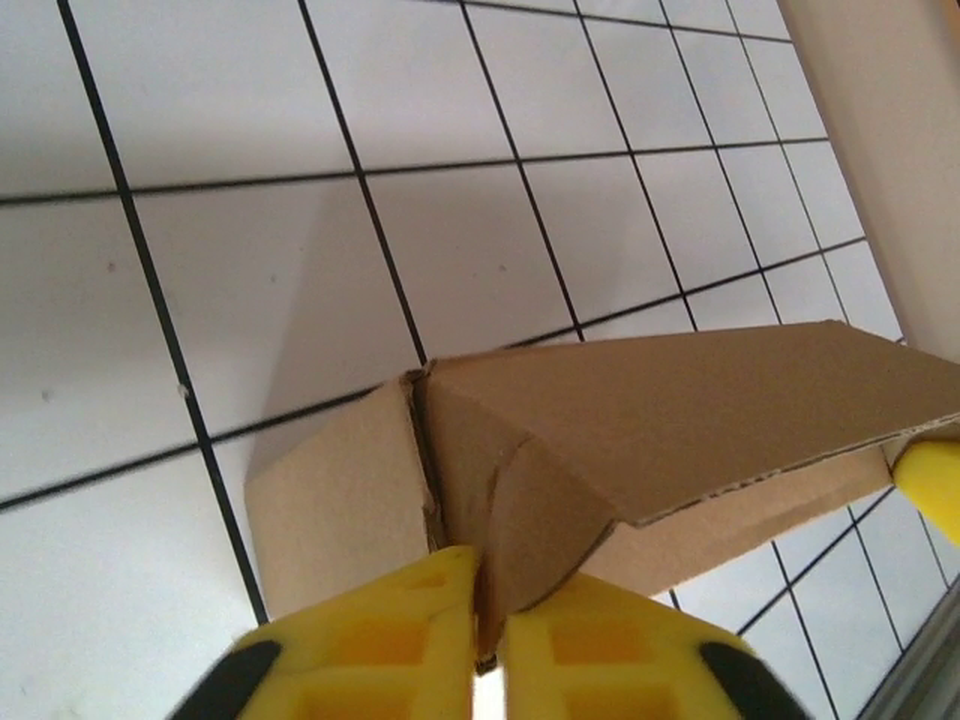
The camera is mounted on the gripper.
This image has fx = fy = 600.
Question: Checking alignment with the box at (638, 461): does the arm go left or right?
Answer: My answer: right.

